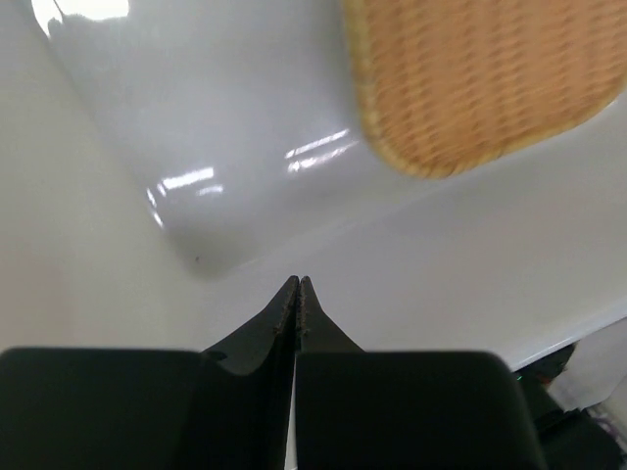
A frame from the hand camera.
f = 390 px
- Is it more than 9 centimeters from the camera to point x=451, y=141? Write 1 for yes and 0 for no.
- 1
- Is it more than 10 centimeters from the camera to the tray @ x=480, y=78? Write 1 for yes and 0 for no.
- 1
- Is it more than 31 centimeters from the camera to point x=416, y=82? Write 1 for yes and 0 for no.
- 0
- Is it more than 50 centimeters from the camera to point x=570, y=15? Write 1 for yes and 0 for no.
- 0
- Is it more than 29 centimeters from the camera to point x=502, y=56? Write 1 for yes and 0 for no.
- 0
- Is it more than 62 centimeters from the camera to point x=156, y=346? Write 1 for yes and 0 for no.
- 0
